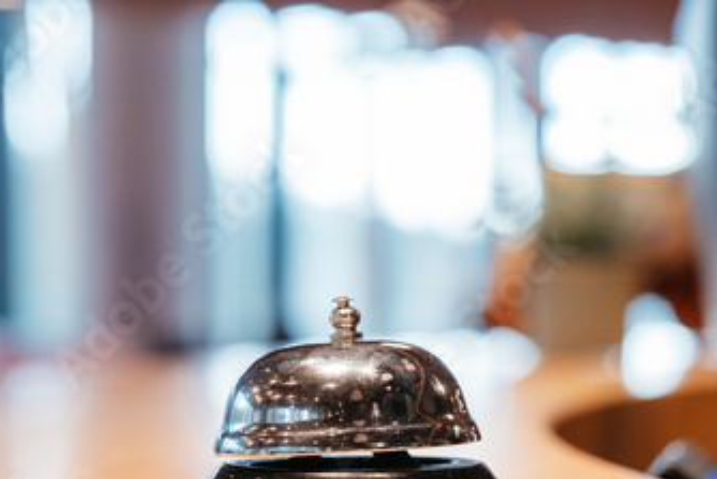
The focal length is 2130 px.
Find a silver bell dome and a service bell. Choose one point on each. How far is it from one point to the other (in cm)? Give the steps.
Silver bell dome: at (344, 398), depth ≈ 57.0 cm
Service bell: at (346, 439), depth ≈ 56.4 cm
Offset across the image ≈ 1.1 cm
Depth offset = 57.0 - 56.4 = 0.6 cm
Distance = sqrt(offset across the image^2 + depth offset^2) = sqrt(1.1^2 + 0.6^2) = 1.3 cm
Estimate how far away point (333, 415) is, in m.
0.567
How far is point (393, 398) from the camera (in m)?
0.576
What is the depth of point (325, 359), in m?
0.585
